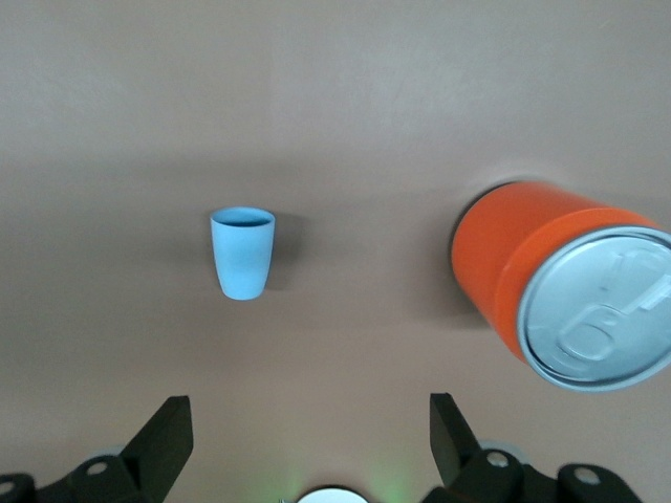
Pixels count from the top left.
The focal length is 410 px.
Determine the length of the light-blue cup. approx. 12.4 cm
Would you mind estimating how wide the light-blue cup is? approx. 7.3 cm
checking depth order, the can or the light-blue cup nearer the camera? the can
